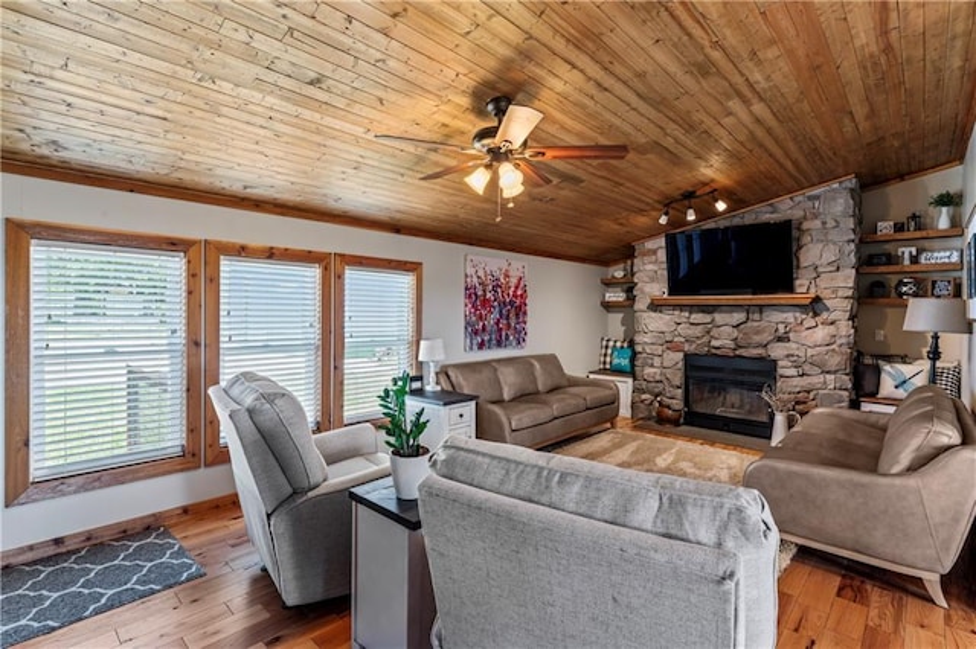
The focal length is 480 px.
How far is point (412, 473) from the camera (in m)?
1.74
